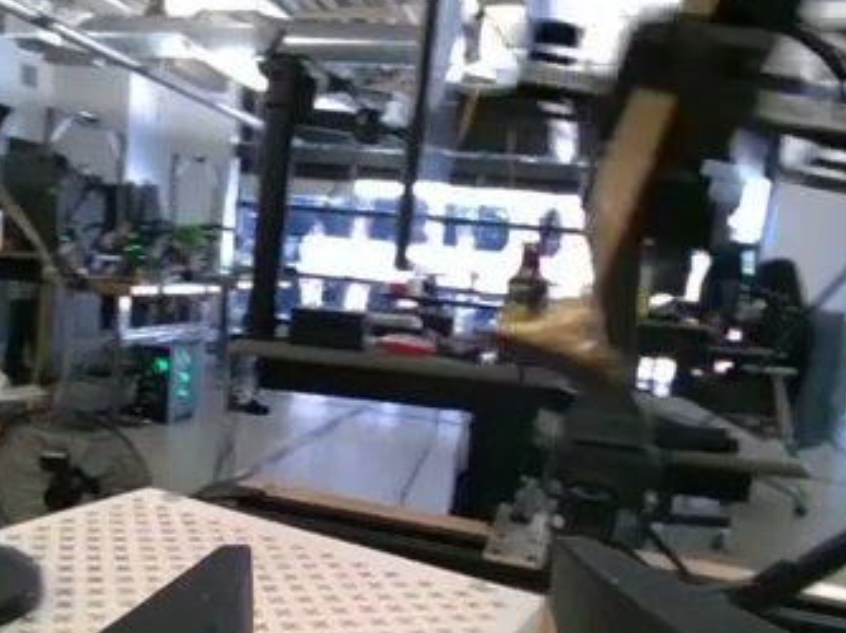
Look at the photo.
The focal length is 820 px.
The distance from the fingertips to the rack @ x=388, y=593 is 22 cm.
